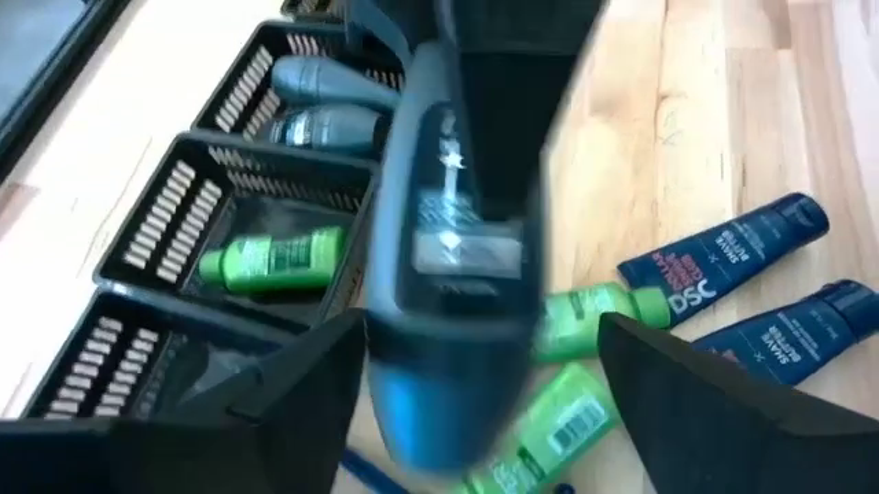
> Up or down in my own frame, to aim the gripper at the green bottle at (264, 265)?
Down.
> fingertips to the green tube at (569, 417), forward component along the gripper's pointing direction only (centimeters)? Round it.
8 centimeters.
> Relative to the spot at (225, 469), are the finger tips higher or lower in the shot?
Higher.
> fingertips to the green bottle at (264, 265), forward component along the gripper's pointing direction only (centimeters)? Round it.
17 centimeters.
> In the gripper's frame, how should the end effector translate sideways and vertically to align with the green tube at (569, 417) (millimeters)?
Right by 51 millimeters and down by 96 millimeters.
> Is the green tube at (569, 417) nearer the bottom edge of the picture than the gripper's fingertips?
Yes.
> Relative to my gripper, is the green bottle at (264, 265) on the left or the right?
Left.
